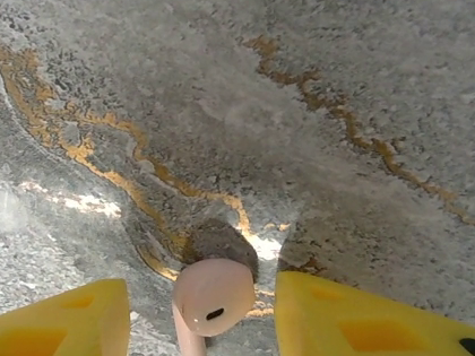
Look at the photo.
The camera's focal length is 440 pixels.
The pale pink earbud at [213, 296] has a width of 1.4 centimeters.
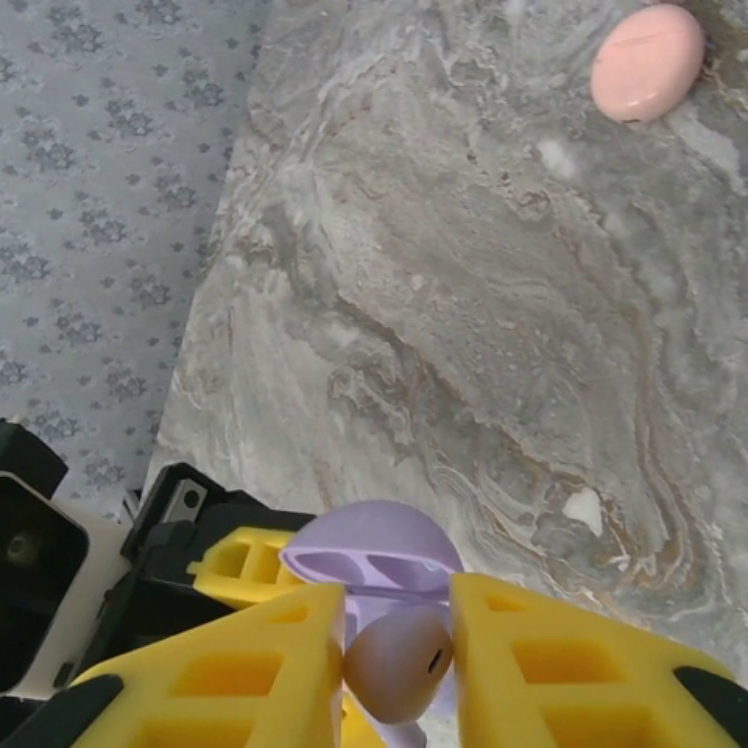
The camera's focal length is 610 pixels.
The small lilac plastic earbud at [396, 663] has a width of 1.6 centimeters.
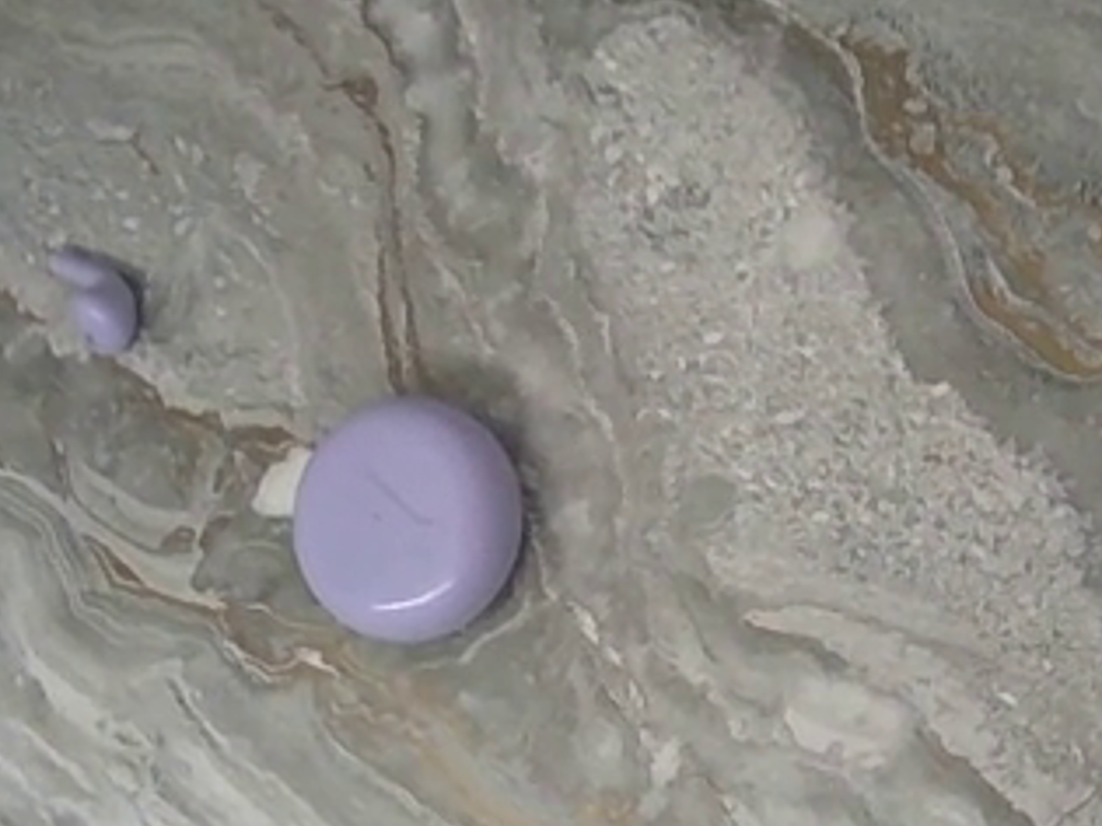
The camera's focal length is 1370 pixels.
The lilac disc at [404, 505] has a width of 4.7 centimeters.
